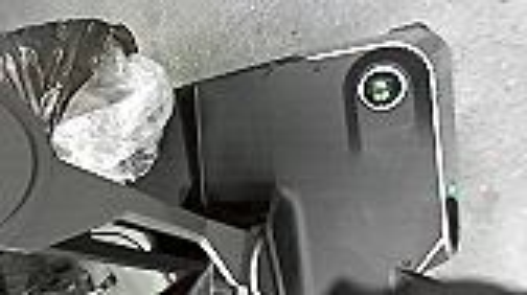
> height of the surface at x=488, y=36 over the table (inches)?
0.0 inches
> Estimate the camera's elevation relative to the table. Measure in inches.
25.3 inches
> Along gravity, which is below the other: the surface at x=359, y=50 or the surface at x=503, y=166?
The surface at x=503, y=166
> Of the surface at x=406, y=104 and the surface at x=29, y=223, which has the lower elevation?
The surface at x=406, y=104
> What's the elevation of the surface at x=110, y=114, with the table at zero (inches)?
16.1 inches
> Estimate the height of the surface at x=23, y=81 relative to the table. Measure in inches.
18.6 inches
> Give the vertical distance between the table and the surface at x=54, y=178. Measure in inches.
21.9 inches
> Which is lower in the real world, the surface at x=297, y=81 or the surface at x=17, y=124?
The surface at x=297, y=81
